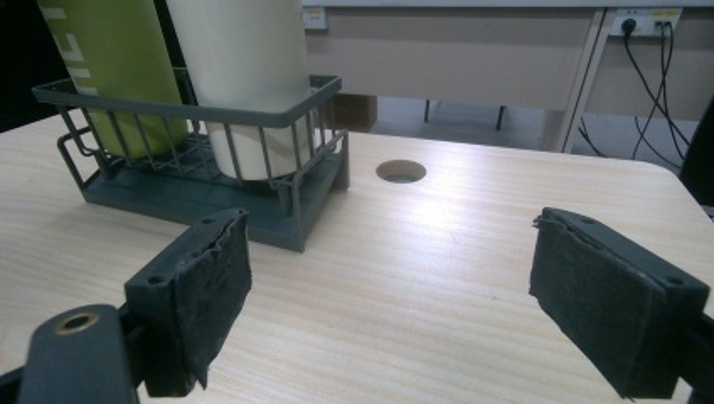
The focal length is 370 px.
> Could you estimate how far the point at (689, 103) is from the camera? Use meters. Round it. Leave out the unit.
1.29
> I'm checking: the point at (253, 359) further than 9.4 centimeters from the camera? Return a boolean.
true
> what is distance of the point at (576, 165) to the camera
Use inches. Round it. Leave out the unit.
15
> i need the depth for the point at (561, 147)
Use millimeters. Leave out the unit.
1524
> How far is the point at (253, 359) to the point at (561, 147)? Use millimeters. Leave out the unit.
1642
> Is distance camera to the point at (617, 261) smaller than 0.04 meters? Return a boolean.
false
